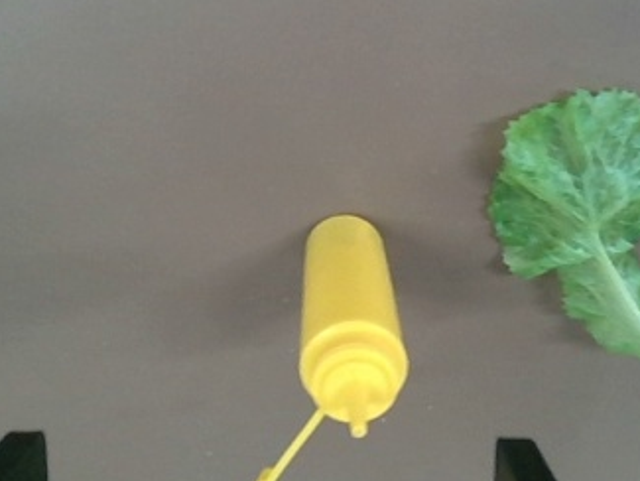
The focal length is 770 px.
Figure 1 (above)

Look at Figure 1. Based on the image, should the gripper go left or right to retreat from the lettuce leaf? left
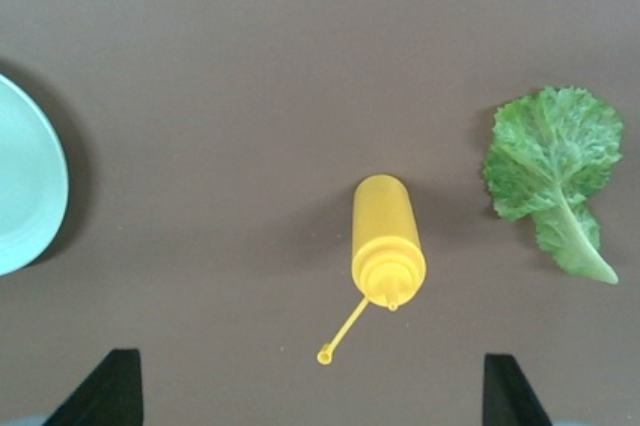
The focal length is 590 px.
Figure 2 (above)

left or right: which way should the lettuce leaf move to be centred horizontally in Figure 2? left
